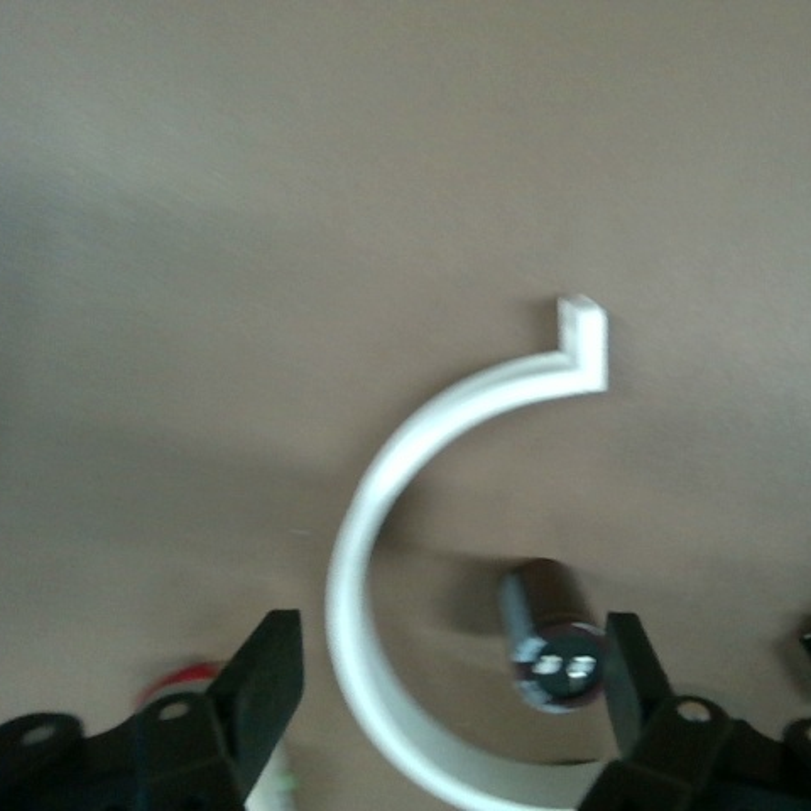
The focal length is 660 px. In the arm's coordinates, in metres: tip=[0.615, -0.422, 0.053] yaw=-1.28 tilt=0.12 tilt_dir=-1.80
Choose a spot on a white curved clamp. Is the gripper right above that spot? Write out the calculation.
White curved clamp: at (350, 571)
Where the gripper would land: (445, 568)
Error right in the image: about -0.029 m
Error up in the image: about 0.010 m
Image right, in the arm's axes = (cos(yaw), sin(yaw)) = (cos(-1.28), sin(-1.28)) = (0.287, -0.958)
Image up, in the arm's axes = (-sin(yaw), cos(yaw)) = (0.958, 0.287)
Move = error right * image right + error up * image up = -0.029 * (0.287, -0.958) + 0.010 * (0.958, 0.287) = (0.001, 0.031) m
Target = tip + move = (0.615, -0.422) + (0.001, 0.031) = (0.616, -0.391) m
Distance to move = sqrt(0.001^2 + 0.031^2) = 0.031 m
Lined up (within 0.02 m)? 0.031 >= 0.02, so no
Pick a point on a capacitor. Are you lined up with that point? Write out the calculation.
Capacitor: at (551, 637)
Where the gripper would land: (445, 568)
Error right in the image: about 0.028 m
Error up in the image: about -0.004 m
Image right, in the arm's axes = (cos(yaw), sin(yaw)) = (cos(-1.28), sin(-1.28)) = (0.287, -0.958)
Image up, in the arm's axes = (-sin(yaw), cos(yaw)) = (0.958, 0.287)
Move = error right * image right + error up * image up = 0.028 * (0.287, -0.958) + (-0.004) * (0.958, 0.287) = (0.004, -0.028) m
Target = tip + move = (0.615, -0.422) + (0.004, -0.028) = (0.619, -0.450) m
Distance to move = sqrt(0.004^2 + (-0.028)^2) = 0.028 m
Lined up (within 0.02 m)? 0.028 >= 0.02, so no
